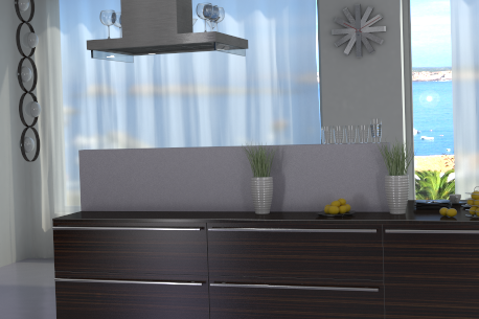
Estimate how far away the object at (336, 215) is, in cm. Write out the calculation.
Edge pixels: (317, 215), (354, 215)
Actual span ≈ 23.1 cm
Apparent span = 354 - 317 = 37 px
Focal length ≈ 930 px
Depth = focal length * actual span / apparent span = 930 * 23.1 / 37 = 580.6 cm
